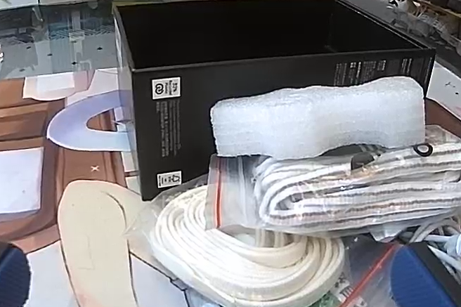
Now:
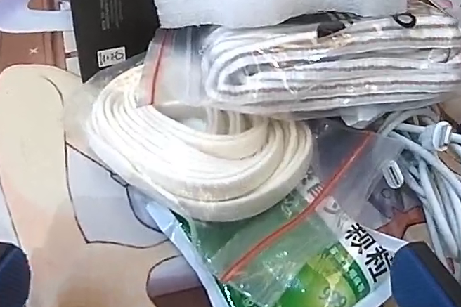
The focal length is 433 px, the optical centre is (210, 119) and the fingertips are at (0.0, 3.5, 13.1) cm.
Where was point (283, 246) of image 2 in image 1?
out of view
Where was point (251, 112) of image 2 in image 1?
[294, 231]
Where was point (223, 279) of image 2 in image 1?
out of view
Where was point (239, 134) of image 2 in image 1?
[283, 247]
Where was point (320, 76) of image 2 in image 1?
[352, 201]
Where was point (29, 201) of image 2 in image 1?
[98, 300]
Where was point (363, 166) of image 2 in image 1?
[388, 272]
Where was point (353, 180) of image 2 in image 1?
[379, 283]
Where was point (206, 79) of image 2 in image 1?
[260, 206]
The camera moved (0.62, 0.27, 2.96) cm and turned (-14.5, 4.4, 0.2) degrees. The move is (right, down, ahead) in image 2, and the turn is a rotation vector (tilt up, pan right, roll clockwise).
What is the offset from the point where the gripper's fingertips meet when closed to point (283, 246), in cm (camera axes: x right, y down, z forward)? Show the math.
Same point in image 1: out of view, so can't triangulate
Depth ≈ 11.9 cm
Right of the camera = (x - centre x) × depth / focal length = (283 - 210) × 11.9 / 433 = 2.0 cm
Down from the camera = (y - centre y) × depth / focal length = (246 - 119) × 11.9 / 433 = 3.5 cm
From the fingertips = (right, down, depth) - fingertips = (2.0, 3.5, 11.9) - (0.0, 3.5, 13.1) = (2.0, 0.0, -1.2) cm
Between the fingers? maybe
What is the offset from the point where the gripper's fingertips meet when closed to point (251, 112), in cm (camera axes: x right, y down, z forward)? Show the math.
Same point in image 1: (294, 231)
Lens distortion: small
With the camera's turn undone = (294, 231) rotated by (14.5, -4.4, -0.2) degrees = (258, 118)
Parallax in x = 258 - 251 = 7 px, too small to triangulate
Depth ≈ 13.1 cm
Right of the camera = (x - centre x) × depth / focal length = (251 - 210) × 13.1 / 433 = 1.2 cm
Down from the camera = (y - centre y) × depth / focal length = (112 - 119) × 13.1 / 433 = -0.2 cm
From the fingertips = (right, down, depth) - fingertips = (1.2, -0.2, 13.1) - (0.0, 3.5, 13.1) = (1.2, -3.7, 0.0) cm
Between the fingers? no
